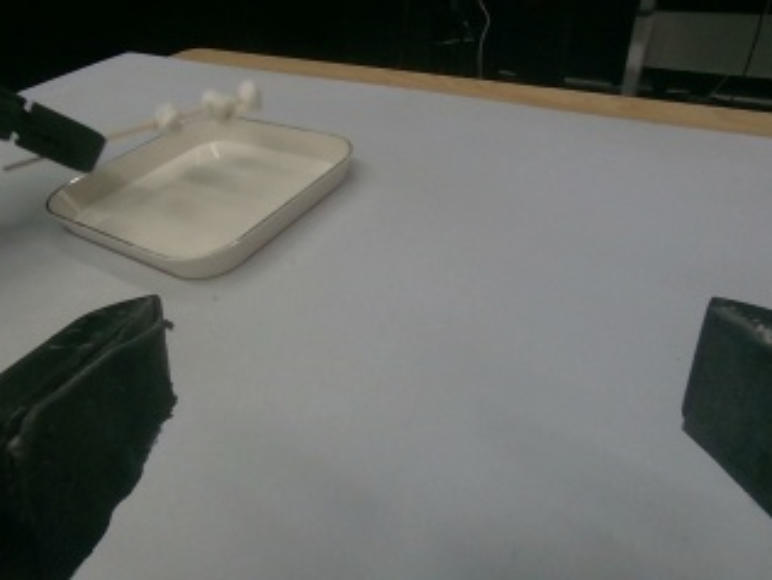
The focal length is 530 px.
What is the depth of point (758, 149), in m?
0.326
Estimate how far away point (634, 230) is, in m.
0.272
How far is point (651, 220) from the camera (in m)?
0.278
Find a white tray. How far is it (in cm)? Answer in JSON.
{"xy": [183, 205], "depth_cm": 33.0}
